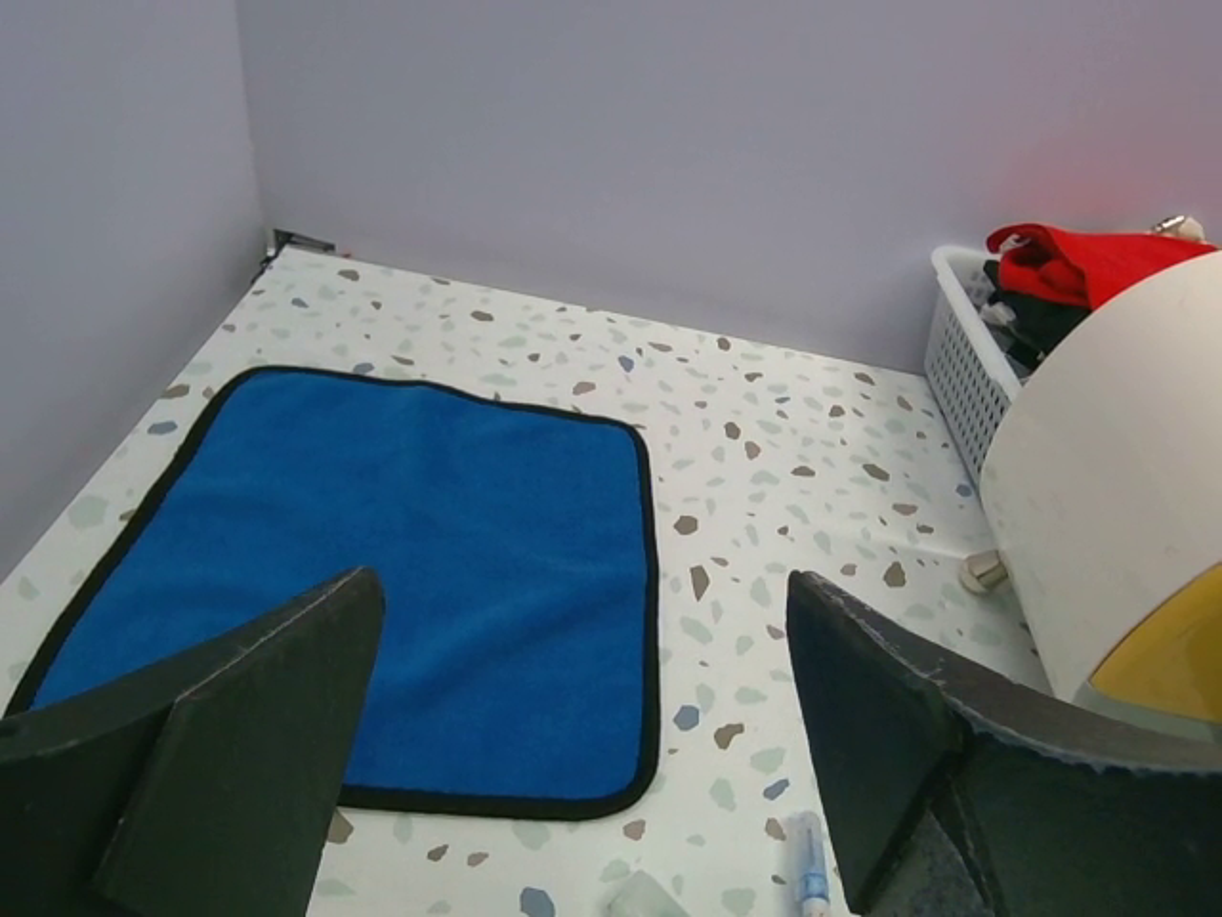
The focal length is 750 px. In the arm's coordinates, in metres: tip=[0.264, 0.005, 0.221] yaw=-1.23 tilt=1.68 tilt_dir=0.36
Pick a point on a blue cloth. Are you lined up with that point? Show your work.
Blue cloth: at (499, 516)
Going straight down, the gripper lands: below the image
Gap right in the image ≈ -0.024 m
Gap up in the image ≈ 0.216 m
Image right, in the arm's axes = (cos(yaw), sin(yaw)) = (cos(-1.23), sin(-1.23)) = (0.334, -0.942)
Image up, in the arm's axes = (-sin(yaw), cos(yaw)) = (0.942, 0.334)
Move = gap right × image right + gap up × image up = -0.024 × (0.334, -0.942) + 0.216 × (0.942, 0.334) = (0.195, 0.095) m
New position = tip + move = (0.264, 0.005) + (0.195, 0.095) = (0.459, 0.100) m
Distance to move = √(0.195² + 0.095²) = 0.217 m
Lined up (within 0.02 m)? 0.217 ≥ 0.02, so no
